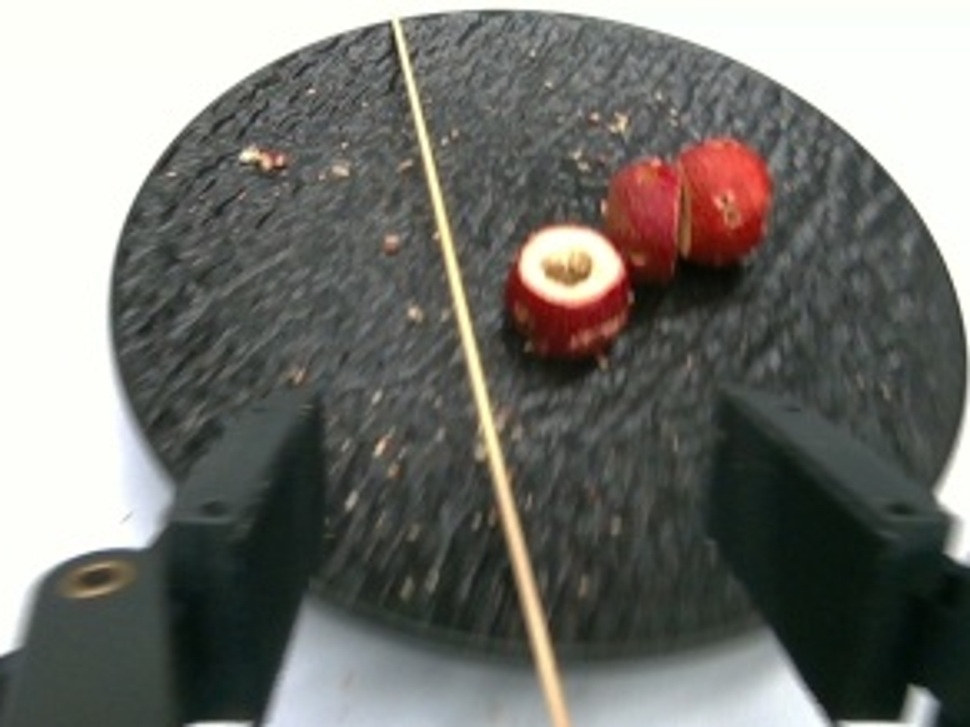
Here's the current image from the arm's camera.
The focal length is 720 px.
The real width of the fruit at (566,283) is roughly 0.029 m.
